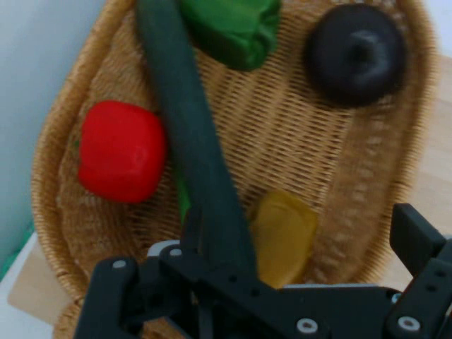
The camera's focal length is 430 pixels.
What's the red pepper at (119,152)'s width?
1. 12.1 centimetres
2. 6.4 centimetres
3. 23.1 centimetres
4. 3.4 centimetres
2.
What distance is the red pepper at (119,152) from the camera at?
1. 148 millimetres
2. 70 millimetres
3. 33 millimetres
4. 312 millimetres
4.
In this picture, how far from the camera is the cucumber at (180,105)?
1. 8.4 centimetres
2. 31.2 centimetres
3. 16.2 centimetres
2.
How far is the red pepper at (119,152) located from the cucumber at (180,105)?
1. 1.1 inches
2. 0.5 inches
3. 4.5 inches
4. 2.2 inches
4.
